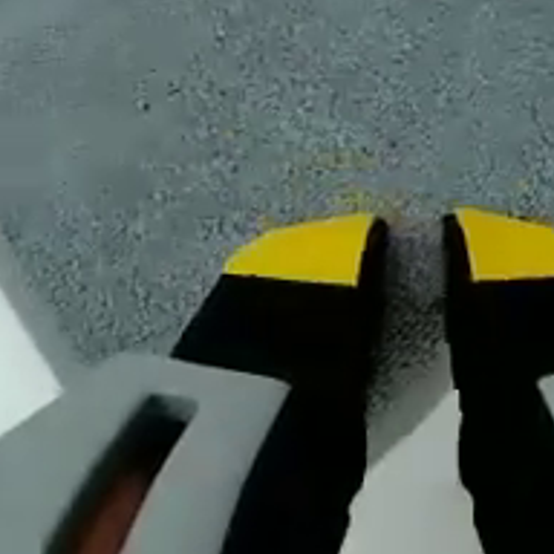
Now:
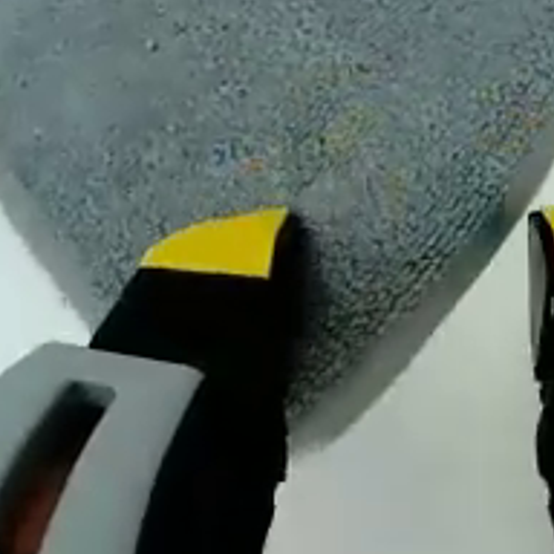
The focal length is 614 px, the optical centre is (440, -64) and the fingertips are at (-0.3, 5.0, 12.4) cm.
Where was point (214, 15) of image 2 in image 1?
[211, 78]
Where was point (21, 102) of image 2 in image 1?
[7, 147]
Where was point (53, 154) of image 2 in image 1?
[38, 209]
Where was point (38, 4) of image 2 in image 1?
[29, 41]
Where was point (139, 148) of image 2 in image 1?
[126, 216]
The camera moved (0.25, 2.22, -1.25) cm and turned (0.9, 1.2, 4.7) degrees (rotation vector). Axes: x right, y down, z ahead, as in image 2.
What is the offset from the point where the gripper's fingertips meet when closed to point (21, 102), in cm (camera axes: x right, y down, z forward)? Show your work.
In image 1: (7, 147)
Lens distortion: too large to triangulate
Depth: about 13.9 cm
Right of the camera: about -11.8 cm
Down from the camera: about 4.7 cm
Offset = (right, down, depth) - fingertips = (-11.8, 4.7, 13.9) - (-0.3, 5.0, 12.4) = (-11.5, -0.3, 1.5) cm
Is that point where the fingertips would close? no
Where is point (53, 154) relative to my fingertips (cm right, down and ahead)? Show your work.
In image 1: (38, 209)
Lens distortion: too large to triangulate
Depth: about 12.9 cm
Right of the camera: about -10.1 cm
Down from the camera: about 5.7 cm
Offset = (right, down, depth) - fingertips = (-10.1, 5.7, 12.9) - (-0.3, 5.0, 12.4) = (-9.8, 0.7, 0.5) cm
Is that point where the fingertips would close? no
